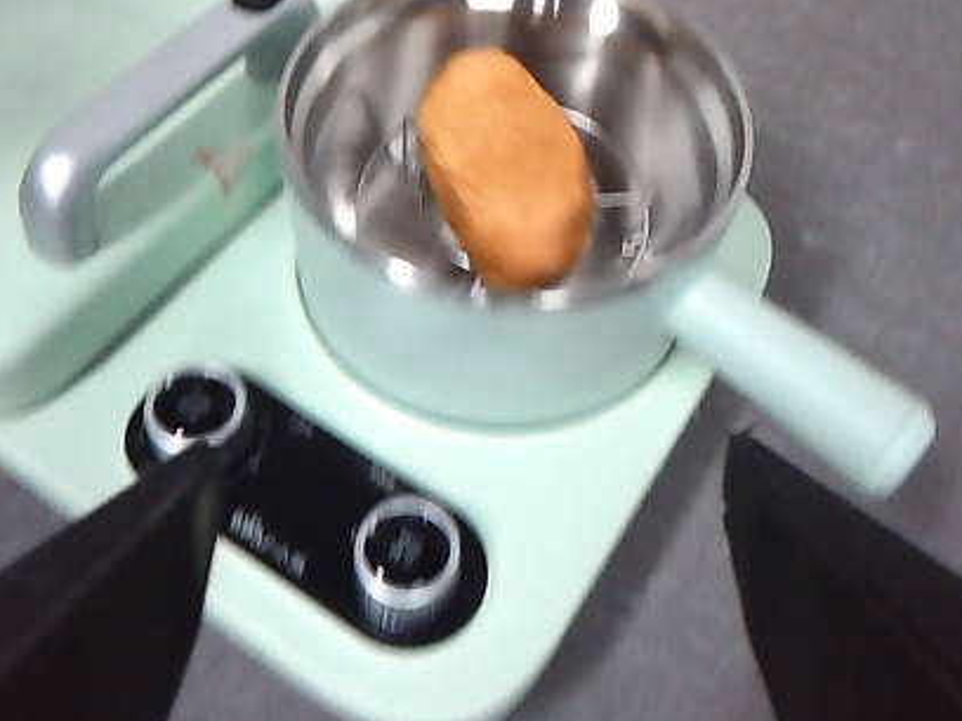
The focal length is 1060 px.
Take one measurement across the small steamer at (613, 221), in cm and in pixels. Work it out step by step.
Actual span: about 14.5 cm
Endpoints: (580, 414), (652, 1)
Apparent span = sqrt((652 - 580)^2 + (414 - 1)^2) = 419 px
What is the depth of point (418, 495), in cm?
34.9
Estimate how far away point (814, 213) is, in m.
0.51
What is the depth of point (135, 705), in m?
0.10
